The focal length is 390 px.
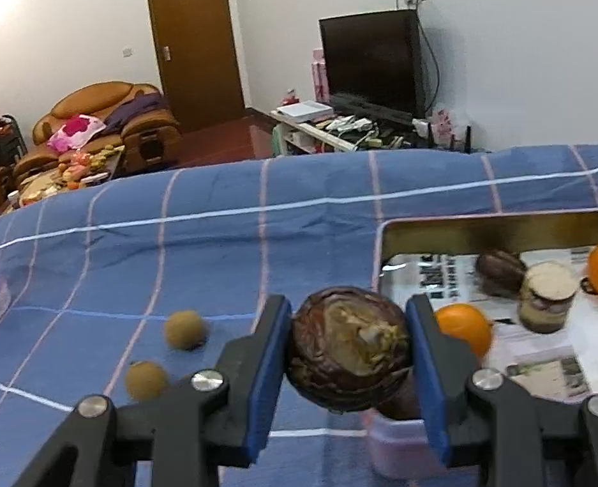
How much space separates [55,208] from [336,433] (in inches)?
14.11

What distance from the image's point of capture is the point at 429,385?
0.082m

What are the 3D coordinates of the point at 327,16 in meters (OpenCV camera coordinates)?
(0.140, -1.364, 2.077)

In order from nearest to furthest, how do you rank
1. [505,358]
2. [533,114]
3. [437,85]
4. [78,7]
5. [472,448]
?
[472,448]
[505,358]
[533,114]
[437,85]
[78,7]

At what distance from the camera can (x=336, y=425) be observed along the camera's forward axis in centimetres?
17.8

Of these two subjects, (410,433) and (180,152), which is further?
(180,152)

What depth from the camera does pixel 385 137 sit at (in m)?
1.465

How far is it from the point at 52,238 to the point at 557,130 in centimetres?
128.7

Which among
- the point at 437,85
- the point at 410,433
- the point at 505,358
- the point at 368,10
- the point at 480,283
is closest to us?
the point at 410,433

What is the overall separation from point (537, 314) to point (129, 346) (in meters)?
0.259

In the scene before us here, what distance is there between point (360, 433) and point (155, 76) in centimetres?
429.5

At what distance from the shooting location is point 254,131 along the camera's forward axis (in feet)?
12.409

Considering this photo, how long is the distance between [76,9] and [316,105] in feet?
10.148

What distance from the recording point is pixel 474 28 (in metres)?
1.144

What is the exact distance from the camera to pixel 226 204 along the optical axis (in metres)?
0.310

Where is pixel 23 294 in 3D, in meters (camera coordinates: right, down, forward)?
(-0.282, 0.058, 0.323)

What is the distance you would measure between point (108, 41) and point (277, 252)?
4.207 meters

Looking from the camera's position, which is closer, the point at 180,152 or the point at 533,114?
the point at 533,114

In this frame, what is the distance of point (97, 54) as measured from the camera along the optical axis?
11.012 feet

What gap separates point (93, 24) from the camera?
320.4 cm

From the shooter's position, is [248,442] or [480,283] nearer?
[248,442]

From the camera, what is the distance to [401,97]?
147.5 cm

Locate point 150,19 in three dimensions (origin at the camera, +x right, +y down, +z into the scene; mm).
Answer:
(-1645, -2291, 3436)
